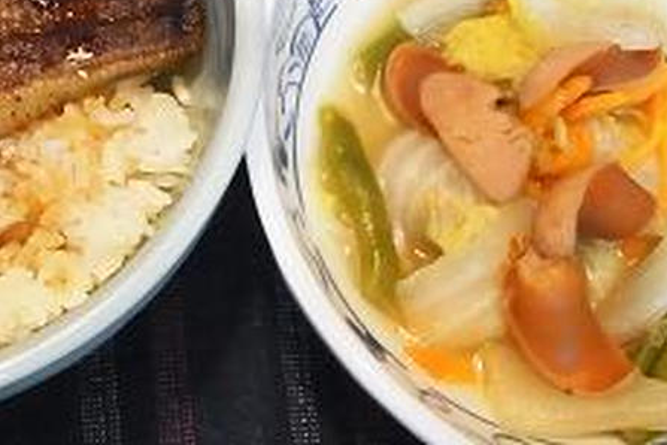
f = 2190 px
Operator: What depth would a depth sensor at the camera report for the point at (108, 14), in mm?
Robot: Approximately 486 mm.
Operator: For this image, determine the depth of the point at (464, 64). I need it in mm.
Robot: Looks like 524 mm.
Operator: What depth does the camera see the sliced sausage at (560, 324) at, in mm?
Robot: 478 mm.
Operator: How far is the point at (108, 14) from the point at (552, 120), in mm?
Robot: It's about 108 mm.
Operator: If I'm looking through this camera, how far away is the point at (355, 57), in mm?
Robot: Around 538 mm.
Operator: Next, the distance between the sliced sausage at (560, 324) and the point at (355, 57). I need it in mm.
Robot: Roughly 91 mm.
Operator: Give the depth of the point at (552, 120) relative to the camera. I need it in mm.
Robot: Somewhere near 508 mm.
